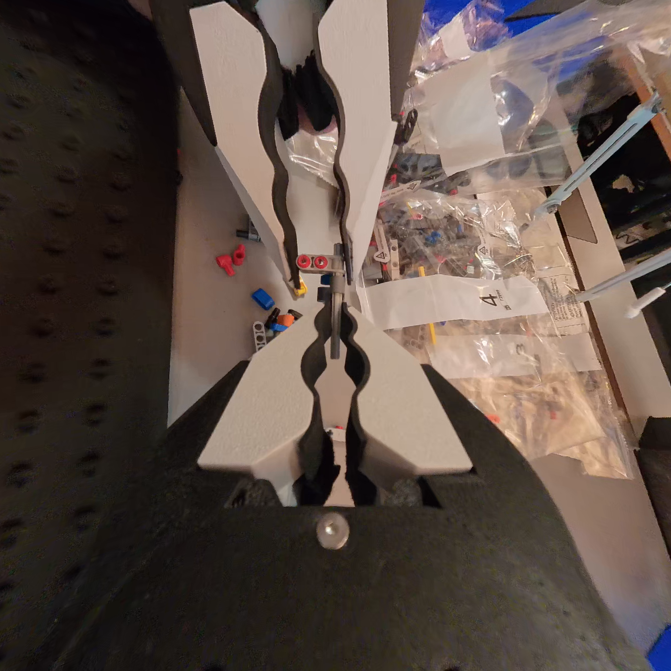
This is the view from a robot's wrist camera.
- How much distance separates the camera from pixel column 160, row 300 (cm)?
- 16.4 cm
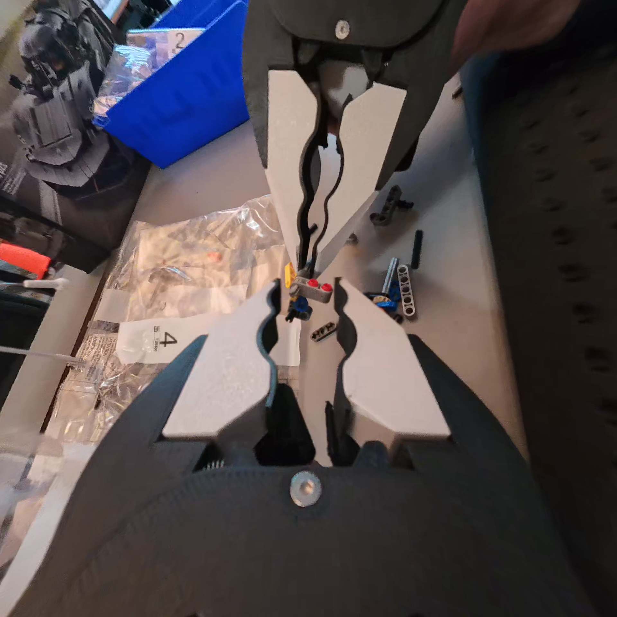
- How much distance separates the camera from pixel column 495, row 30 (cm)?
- 14.4 cm
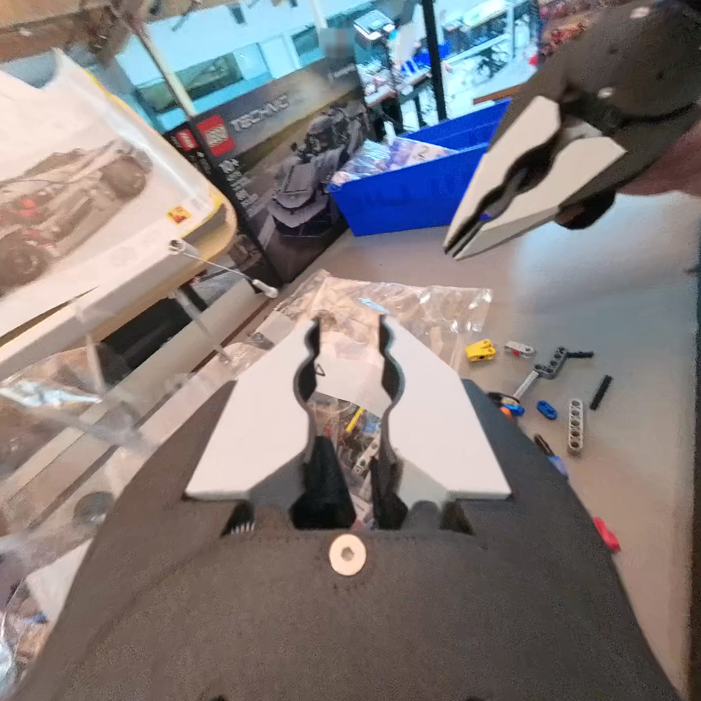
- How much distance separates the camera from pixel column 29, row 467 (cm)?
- 13.3 cm
